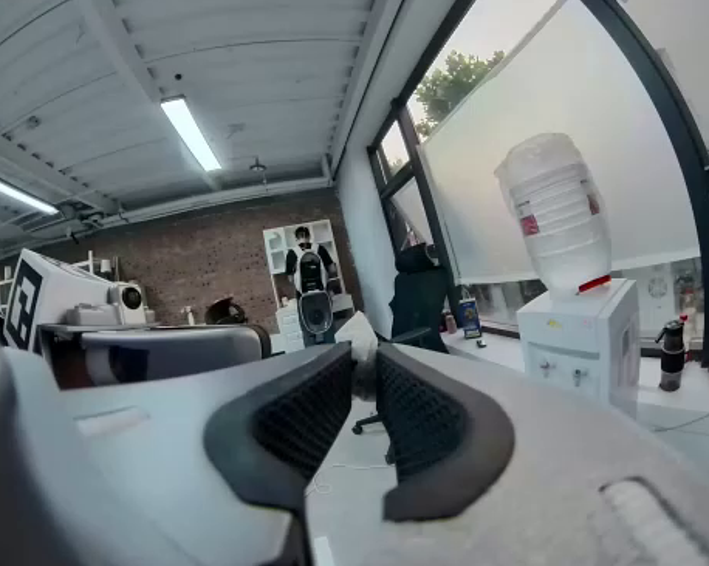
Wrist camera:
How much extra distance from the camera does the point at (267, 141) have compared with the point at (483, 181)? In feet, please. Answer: 3.6ft
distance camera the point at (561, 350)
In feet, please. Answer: 1.7ft
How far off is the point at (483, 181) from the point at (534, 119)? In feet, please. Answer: 1.7ft
